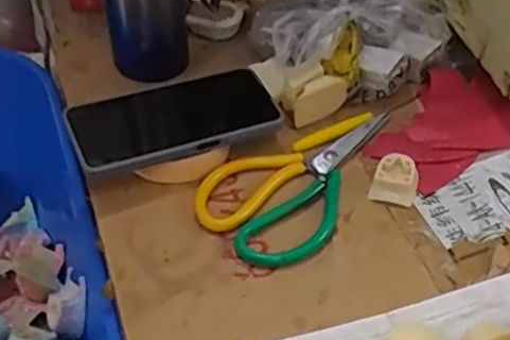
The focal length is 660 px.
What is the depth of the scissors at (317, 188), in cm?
53.7
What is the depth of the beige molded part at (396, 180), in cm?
53.5
